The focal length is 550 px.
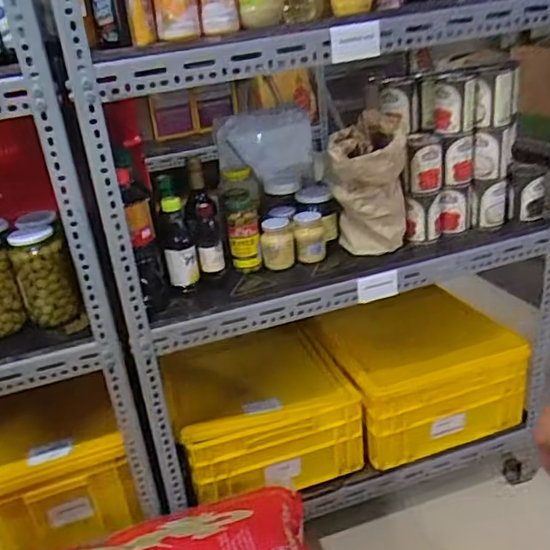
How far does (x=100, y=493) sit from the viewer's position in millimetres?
1164

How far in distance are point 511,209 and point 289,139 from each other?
0.516 m

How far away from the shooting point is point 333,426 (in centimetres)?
127.6

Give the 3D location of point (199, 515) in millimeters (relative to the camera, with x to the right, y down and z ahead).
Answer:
(-158, 493, 1128)

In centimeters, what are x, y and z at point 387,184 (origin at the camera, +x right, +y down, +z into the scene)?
(21.3, -17.5, 108.9)

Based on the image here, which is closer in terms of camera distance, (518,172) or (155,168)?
(518,172)

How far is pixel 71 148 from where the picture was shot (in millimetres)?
839

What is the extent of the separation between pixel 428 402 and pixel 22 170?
1.279m

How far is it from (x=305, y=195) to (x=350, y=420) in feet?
1.713

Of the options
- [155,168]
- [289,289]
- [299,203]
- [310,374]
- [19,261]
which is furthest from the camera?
[155,168]

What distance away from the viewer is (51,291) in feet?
3.257

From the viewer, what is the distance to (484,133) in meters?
1.164

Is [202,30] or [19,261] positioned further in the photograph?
[19,261]

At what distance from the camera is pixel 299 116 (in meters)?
1.335

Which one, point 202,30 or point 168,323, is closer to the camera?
point 202,30

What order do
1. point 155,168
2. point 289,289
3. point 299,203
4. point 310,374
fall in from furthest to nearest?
1. point 155,168
2. point 310,374
3. point 299,203
4. point 289,289

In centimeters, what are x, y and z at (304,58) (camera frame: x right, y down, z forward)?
(4.5, -35.5, 91.1)

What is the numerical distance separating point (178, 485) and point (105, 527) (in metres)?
0.216

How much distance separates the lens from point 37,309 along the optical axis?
1002 mm

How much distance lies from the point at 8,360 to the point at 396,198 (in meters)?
0.805

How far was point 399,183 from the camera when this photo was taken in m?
1.129

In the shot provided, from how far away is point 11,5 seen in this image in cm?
75.4

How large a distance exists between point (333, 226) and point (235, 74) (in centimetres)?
42.7
